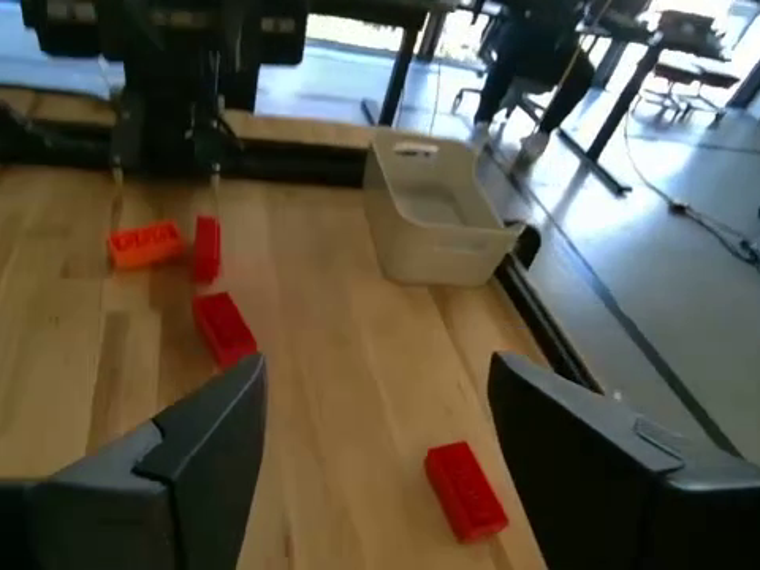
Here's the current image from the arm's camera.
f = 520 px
1. Is the orange block at (141, 246) inside a full-height crop that spans from the image's right edge to the gripper? Format: JSON
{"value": "no"}
2. If I exchange the positions of the red block at (475, 515) and the orange block at (141, 246), which way does the orange block at (141, 246) travel in this photo, left or right? Format: JSON
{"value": "right"}
